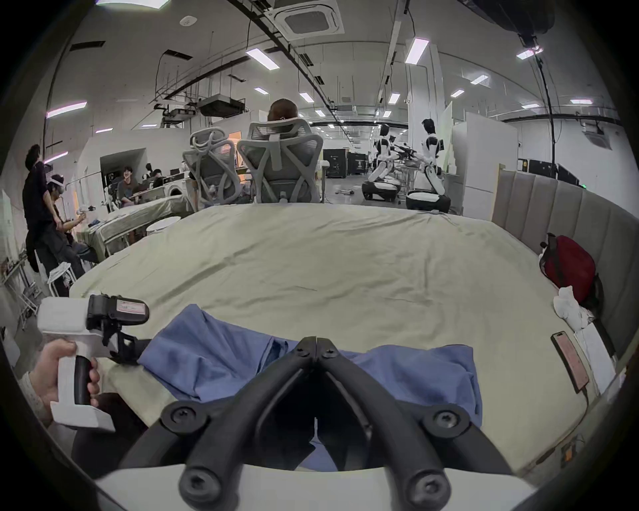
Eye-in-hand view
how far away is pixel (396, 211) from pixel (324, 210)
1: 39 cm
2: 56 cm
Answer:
1
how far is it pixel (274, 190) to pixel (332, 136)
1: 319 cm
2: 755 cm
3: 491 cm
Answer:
2
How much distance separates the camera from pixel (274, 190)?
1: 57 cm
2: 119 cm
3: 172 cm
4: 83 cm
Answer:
2
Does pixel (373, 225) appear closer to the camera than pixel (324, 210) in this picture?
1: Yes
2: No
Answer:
1
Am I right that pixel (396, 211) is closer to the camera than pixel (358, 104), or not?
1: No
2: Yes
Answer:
2
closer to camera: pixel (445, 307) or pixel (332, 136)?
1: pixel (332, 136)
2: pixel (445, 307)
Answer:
2
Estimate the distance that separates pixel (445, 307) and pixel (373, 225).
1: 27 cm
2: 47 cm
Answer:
2
